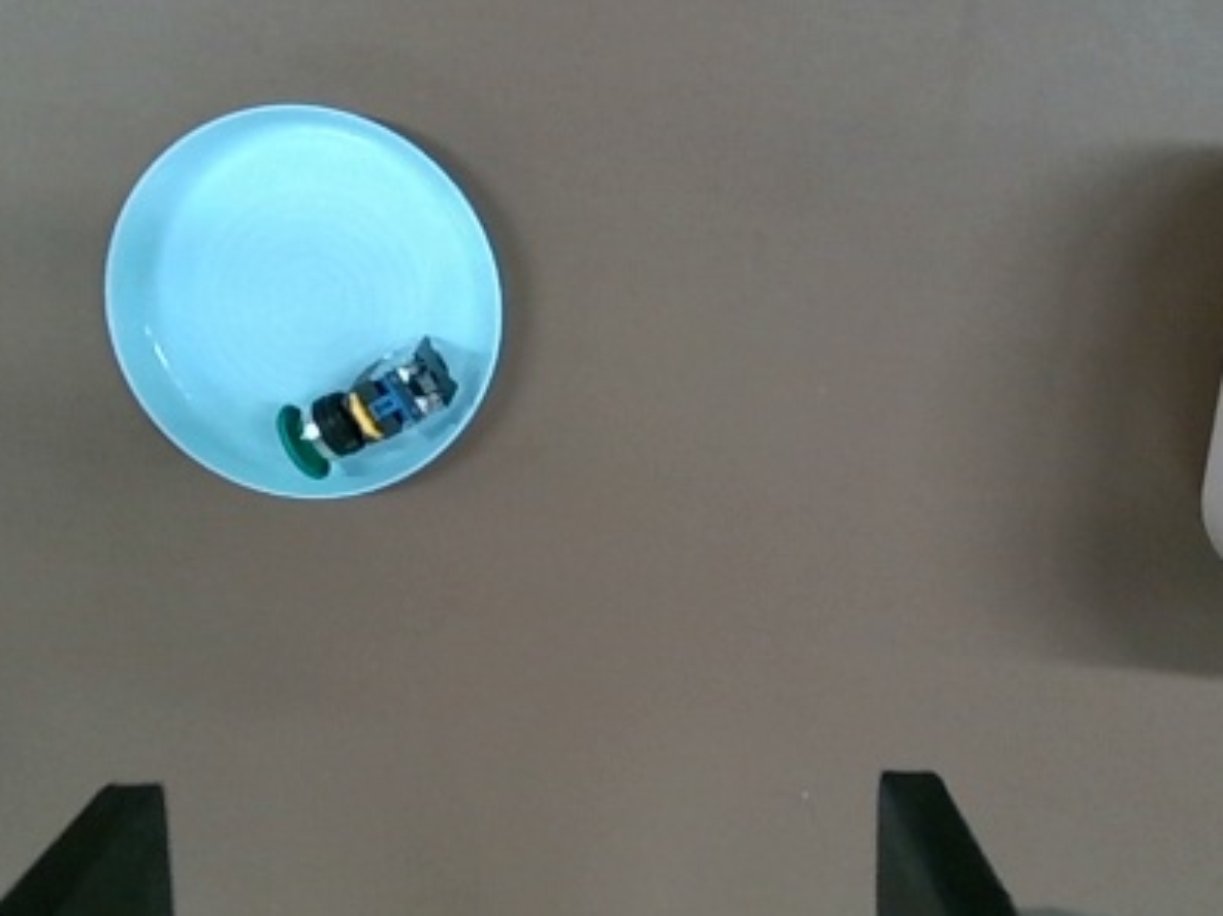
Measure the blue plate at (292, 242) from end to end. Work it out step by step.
Real span ≈ 18.3 cm
Edges: (106, 301), (500, 301)
Span in pixels = 500 - 106 = 394 px
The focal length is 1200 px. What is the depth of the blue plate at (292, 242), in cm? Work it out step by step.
Depth = focal length · real span / span in pixels = 1200 · 18.3 / 394 = 55.7 cm
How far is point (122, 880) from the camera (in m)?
0.14
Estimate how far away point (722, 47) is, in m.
0.53
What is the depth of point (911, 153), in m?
0.54
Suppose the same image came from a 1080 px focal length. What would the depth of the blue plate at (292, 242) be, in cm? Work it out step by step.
Depth = focal length · real span / span in pixels = 1080 · 18.3 / 394 = 50.2 cm
